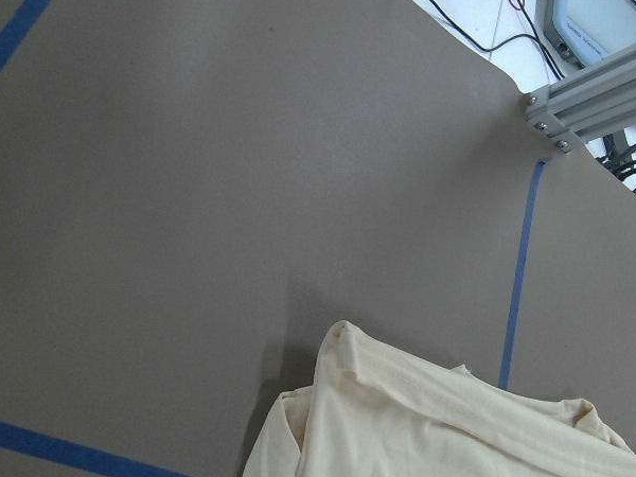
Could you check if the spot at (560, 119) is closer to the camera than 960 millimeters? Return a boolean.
True
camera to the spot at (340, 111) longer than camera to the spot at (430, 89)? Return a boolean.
False
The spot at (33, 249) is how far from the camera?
239 millimeters.
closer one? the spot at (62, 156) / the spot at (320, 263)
The spot at (62, 156).
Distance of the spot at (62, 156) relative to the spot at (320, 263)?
163 millimeters.
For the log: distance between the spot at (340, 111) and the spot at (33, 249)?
220 millimeters.
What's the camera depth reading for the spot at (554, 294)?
447 millimeters.
